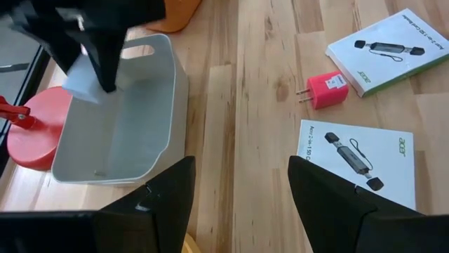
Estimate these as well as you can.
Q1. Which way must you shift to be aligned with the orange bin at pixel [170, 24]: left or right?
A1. left

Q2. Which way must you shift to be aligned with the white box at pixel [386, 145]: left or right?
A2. right

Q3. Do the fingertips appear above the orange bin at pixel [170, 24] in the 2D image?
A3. no

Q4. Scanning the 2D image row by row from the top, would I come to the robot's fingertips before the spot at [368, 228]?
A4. yes

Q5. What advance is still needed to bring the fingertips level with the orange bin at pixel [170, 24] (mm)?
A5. 340 mm

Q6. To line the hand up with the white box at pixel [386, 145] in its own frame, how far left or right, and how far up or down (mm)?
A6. 166 mm right, 47 mm down

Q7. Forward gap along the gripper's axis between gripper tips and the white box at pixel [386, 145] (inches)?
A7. 5.2 in

